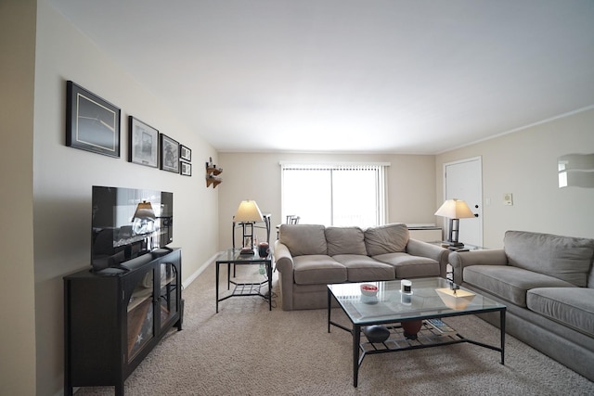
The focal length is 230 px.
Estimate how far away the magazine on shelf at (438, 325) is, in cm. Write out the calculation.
Opposite edges: (430, 319), (456, 333)
Actual span ≈ 25.3 cm
Apparent span = √((456 − 430)² + (333 − 319)²) = 30 px
Distance from the camera = focal length × actual span / apparent span = 230 × 25.3 / 30 = 194.0 cm
